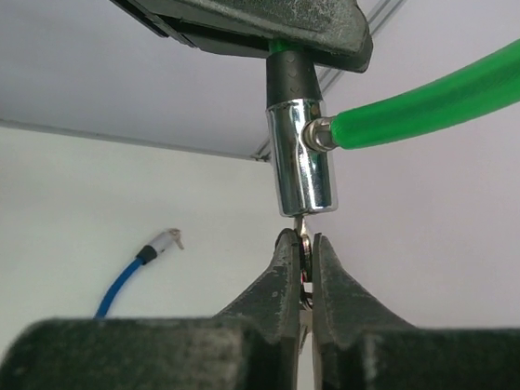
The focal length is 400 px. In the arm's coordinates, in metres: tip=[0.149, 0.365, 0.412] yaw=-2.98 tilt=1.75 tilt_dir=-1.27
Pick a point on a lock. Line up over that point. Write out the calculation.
Lock: at (303, 163)
Spot straight below the gripper: (307, 241)
Offset right in the image ≈ -0.019 m
Offset up in the image ≈ 0.007 m
Image right, in the arm's axes = (cos(yaw), sin(yaw)) = (cos(-2.98), sin(-2.98)) = (-0.987, -0.161)
Image up, in the arm's axes = (-sin(yaw), cos(yaw)) = (0.161, -0.987)
Move = offset right × image right + offset up × image up = -0.019 × (-0.987, -0.161) + 0.007 × (0.161, -0.987) = (0.020, -0.004) m
New position = tip + move = (0.149, 0.365) + (0.020, -0.004) = (0.169, 0.361) m
Distance to move = √(0.020² + (-0.004)²) = 0.02040 m
Lined up before the move (within 0.02 m)? 0.02040 ≥ 0.02, so no
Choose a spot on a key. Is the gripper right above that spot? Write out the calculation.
Key: at (303, 226)
Spot straight below the gripper: (307, 241)
Offset right in the image ≈ -0.007 m
Offset up in the image ≈ -0.003 m
Image right, in the arm's axes = (cos(yaw), sin(yaw)) = (cos(-2.98), sin(-2.98)) = (-0.987, -0.161)
Image up, in the arm's axes = (-sin(yaw), cos(yaw)) = (0.161, -0.987)
Move = offset right × image right + offset up × image up = -0.007 × (-0.987, -0.161) + (-0.003) × (0.161, -0.987) = (0.006, 0.004) m
New position = tip + move = (0.149, 0.365) + (0.006, 0.004) = (0.155, 0.369) m
Distance to move = √(0.006² + 0.004²) = 0.007 m
Lined up (within 0.02 m)? 0.007 < 0.02, so yes
